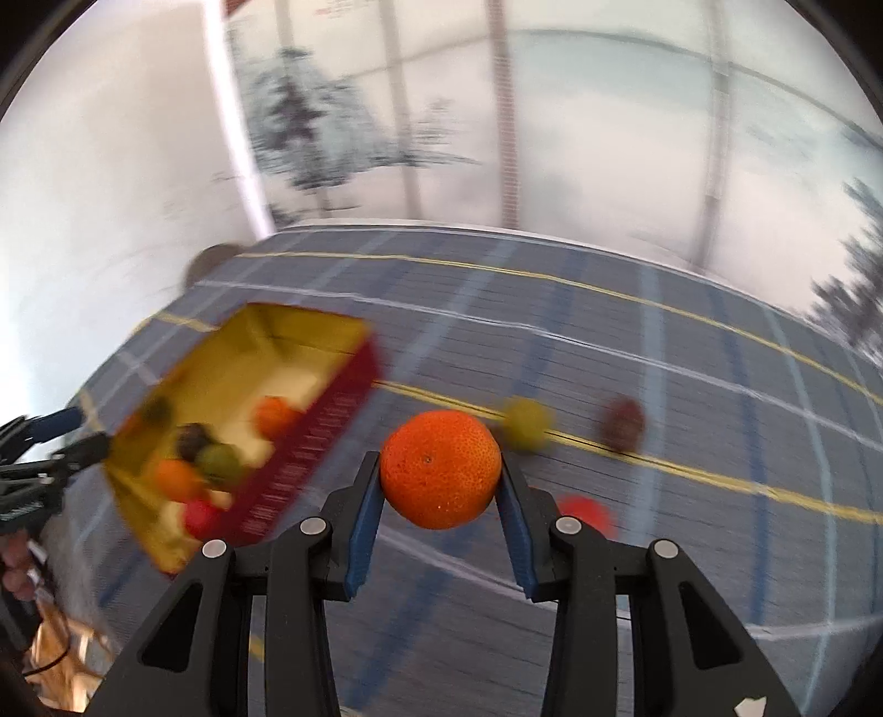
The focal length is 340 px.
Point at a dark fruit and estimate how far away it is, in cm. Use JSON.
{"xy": [194, 437], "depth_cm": 22.3}
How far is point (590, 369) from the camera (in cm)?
26.4
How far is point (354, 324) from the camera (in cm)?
27.0
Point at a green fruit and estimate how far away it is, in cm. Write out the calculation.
Position in the image: (525, 417)
Opposite edges: (524, 451), (530, 398)
Size in the image = √((530 − 524)² + (451 − 398)²) = 53 px
True size ≈ 3.3 cm
Distance from the camera = focal length × true size / size in the image = 340 × 3.3 / 53 = 21.2 cm
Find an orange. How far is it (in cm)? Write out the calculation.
Position in the image: (440, 464)
Opposite edges: (380, 469), (500, 469)
Size in the image = 500 − 380 = 120 px
True size ≈ 3.8 cm
Distance from the camera = focal length × true size / size in the image = 340 × 3.8 / 120 = 10.8 cm
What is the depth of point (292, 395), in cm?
27.9
